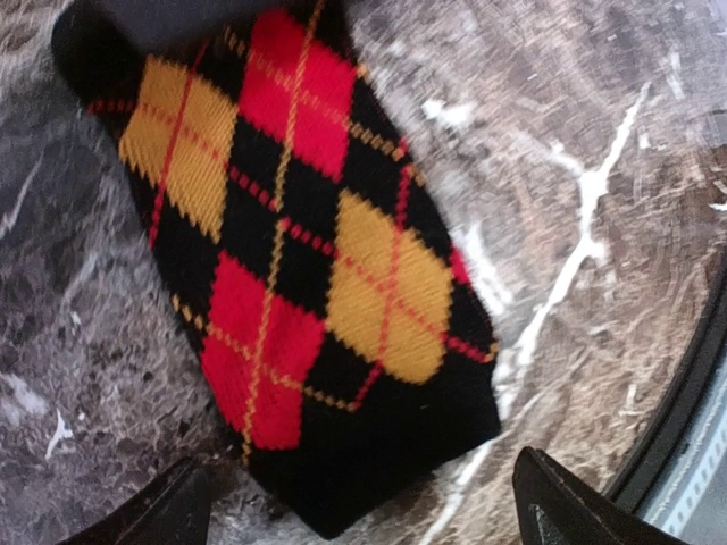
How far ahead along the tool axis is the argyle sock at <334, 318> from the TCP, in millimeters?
21

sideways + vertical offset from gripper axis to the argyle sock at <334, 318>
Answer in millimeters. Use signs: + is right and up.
-7, 38

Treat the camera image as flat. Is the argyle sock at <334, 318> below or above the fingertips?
above

